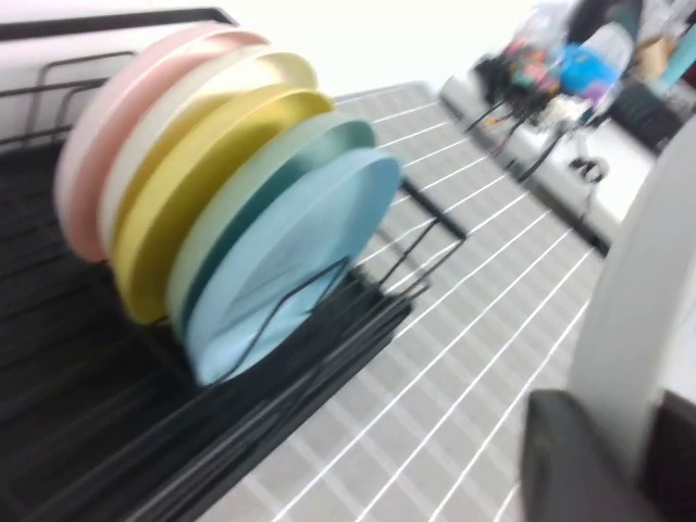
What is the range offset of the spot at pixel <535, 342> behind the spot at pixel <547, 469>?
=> 58.1 centimetres
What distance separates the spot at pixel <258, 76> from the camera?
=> 39.0 centimetres
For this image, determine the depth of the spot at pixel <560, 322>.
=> 71.1 centimetres
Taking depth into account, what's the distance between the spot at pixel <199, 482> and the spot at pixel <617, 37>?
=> 115.8 centimetres
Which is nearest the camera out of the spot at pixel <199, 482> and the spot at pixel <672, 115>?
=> The spot at pixel <199, 482>
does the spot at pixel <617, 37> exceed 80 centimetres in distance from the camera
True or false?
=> True
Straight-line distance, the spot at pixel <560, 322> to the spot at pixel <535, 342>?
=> 6.3 centimetres
